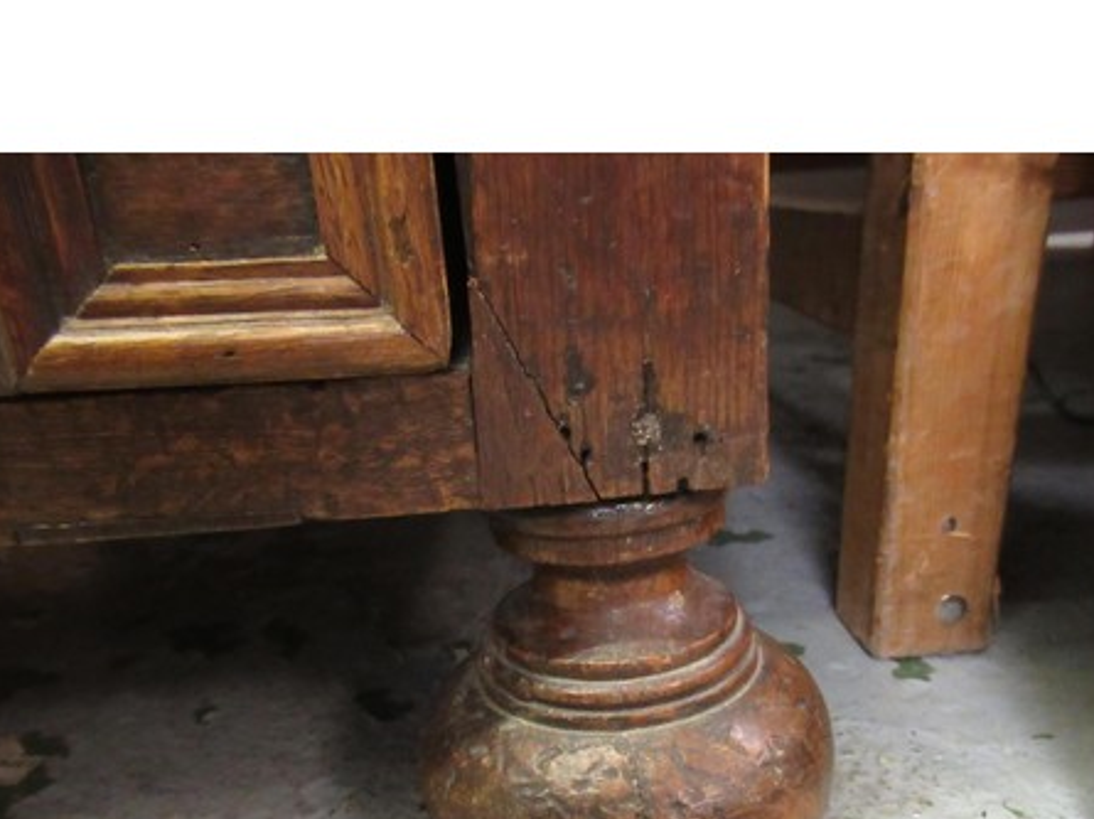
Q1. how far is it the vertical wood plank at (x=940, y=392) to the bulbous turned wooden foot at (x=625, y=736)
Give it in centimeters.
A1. 23.2

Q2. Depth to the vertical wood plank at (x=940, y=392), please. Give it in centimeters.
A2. 65.1

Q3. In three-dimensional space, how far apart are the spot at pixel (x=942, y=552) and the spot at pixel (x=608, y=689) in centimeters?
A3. 23.7

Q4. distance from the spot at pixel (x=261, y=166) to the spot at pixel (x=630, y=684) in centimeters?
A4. 18.1

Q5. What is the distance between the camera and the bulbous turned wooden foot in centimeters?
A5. 49.8

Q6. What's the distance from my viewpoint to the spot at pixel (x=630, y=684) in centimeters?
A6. 49.9

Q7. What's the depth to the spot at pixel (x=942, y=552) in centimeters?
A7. 68.4

